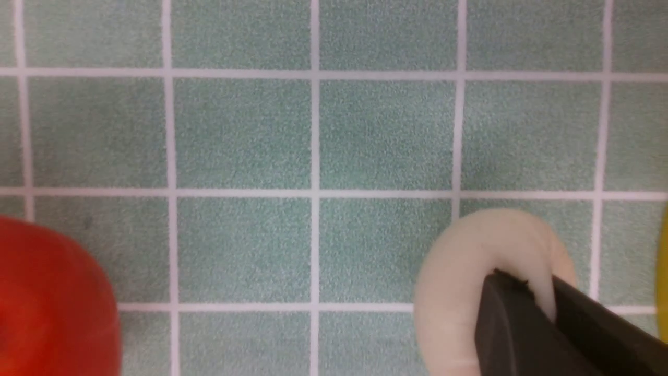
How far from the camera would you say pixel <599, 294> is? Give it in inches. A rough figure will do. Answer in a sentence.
From the viewpoint of this photo, pixel <599, 294> is 7in away.

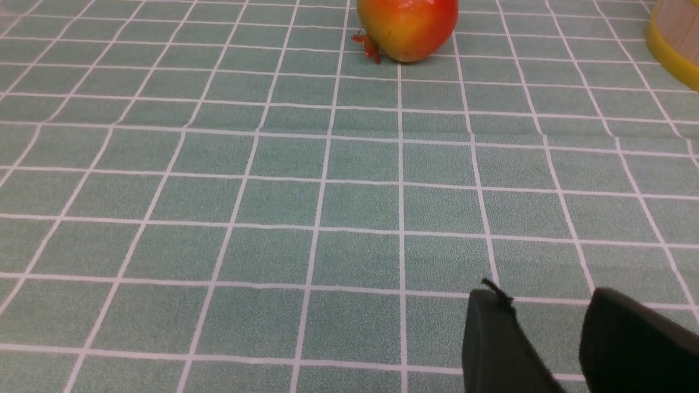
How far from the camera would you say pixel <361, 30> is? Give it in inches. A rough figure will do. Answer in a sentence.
From the viewpoint of this photo, pixel <361, 30> is 17in away.

